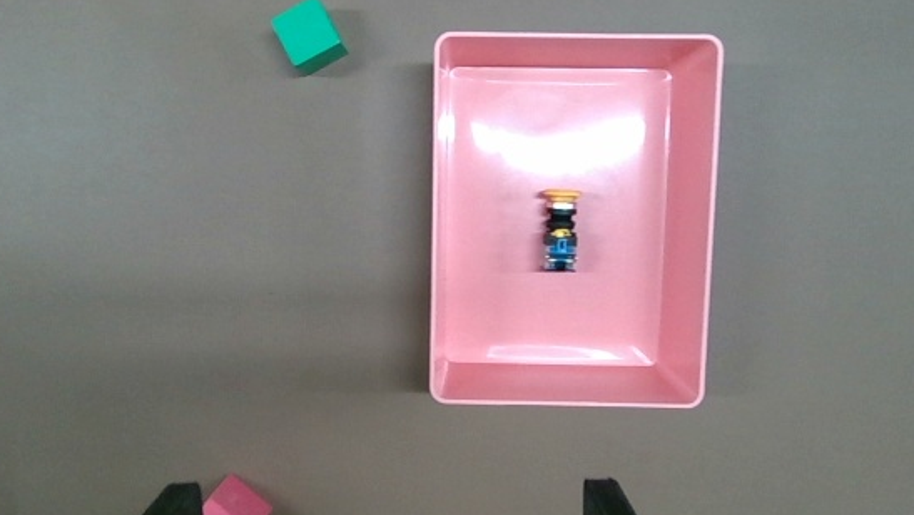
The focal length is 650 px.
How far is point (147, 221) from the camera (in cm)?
67.0
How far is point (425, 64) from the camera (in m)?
0.643
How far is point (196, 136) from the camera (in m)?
0.659
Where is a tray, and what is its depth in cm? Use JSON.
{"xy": [692, 219], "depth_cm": 58.7}
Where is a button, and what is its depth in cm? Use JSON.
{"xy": [563, 233], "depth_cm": 62.2}
